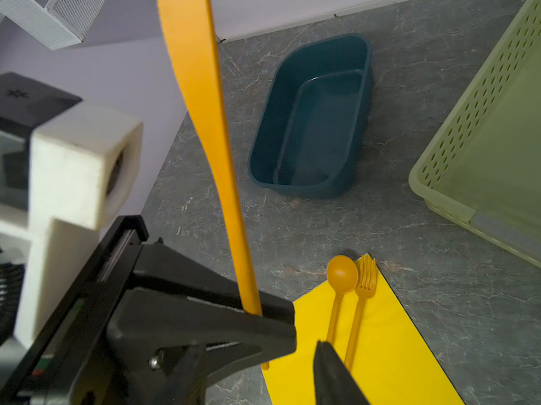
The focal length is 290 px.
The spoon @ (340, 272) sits 0.285 m from the gripper's fingertips.
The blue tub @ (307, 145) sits 0.414 m from the gripper's fingertips.
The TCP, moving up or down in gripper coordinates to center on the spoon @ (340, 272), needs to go 0.154 m down.
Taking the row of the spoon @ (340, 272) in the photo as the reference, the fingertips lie below it.
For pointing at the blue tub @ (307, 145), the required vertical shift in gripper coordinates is down.
